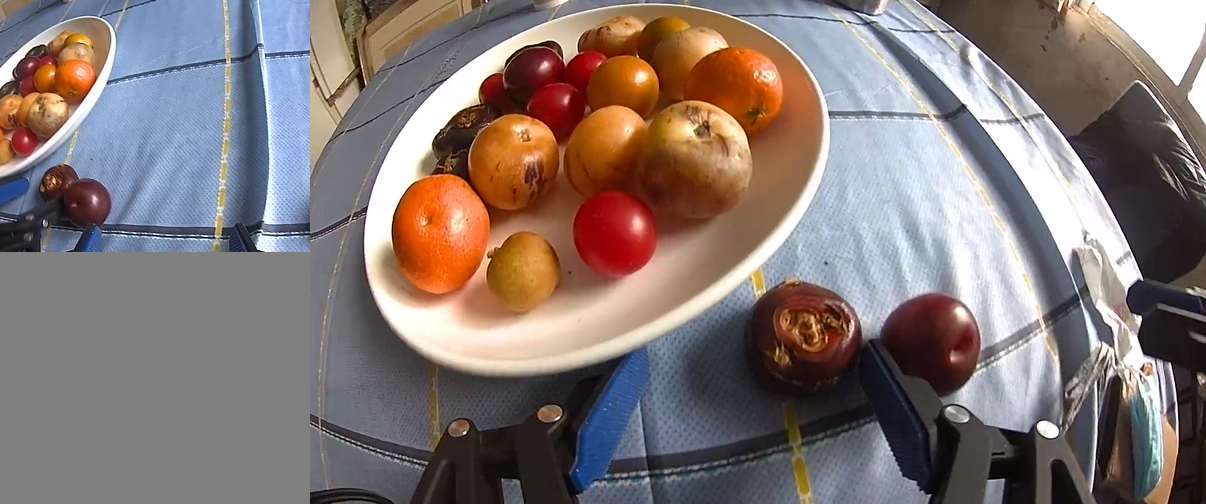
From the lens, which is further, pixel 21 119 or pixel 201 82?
pixel 21 119

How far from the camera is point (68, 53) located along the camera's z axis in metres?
0.293

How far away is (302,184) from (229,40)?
0.555 feet

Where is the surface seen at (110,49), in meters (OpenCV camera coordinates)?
(-0.048, -0.081, 0.278)

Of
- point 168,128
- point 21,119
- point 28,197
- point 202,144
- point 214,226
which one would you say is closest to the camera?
point 214,226

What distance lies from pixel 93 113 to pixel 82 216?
130mm

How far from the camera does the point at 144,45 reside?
1.055 feet

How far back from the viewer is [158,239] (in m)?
0.185

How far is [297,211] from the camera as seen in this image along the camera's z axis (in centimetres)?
15.7

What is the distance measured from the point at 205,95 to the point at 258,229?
13.1cm

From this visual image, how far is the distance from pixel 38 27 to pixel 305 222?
596 mm

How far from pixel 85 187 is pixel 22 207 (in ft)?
0.385

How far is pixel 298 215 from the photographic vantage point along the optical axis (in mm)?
155

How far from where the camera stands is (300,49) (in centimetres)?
23.1

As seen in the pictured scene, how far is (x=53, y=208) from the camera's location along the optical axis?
199 mm

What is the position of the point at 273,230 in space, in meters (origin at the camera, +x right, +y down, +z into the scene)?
(0.078, 0.067, 0.156)

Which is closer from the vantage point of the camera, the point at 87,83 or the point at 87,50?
the point at 87,83

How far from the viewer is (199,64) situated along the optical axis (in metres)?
0.268

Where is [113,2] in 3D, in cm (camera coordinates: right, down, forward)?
(-7.3, -21.8, 43.6)

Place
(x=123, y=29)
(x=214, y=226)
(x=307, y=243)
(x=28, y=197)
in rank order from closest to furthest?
(x=307, y=243) → (x=214, y=226) → (x=28, y=197) → (x=123, y=29)

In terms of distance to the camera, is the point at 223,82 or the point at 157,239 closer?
the point at 157,239

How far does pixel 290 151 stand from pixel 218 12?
204 mm

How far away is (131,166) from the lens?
231 mm
